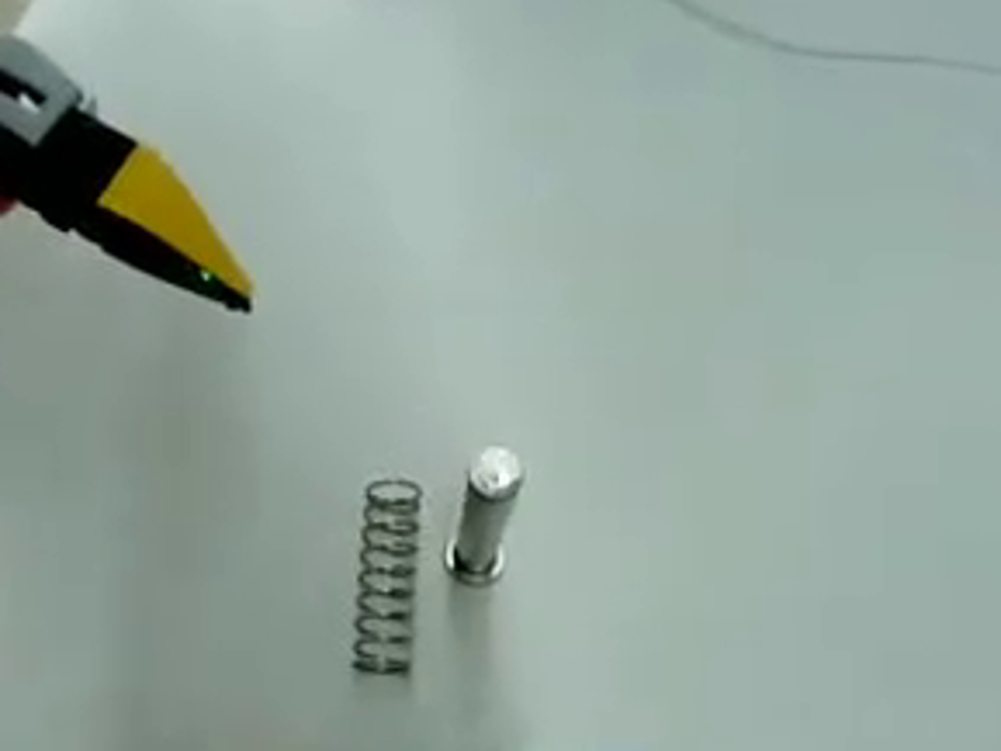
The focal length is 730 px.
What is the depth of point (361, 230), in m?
0.259
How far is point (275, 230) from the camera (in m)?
0.259
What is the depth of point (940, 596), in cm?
20.0
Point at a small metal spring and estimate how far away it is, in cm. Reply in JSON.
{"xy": [396, 500], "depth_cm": 20.8}
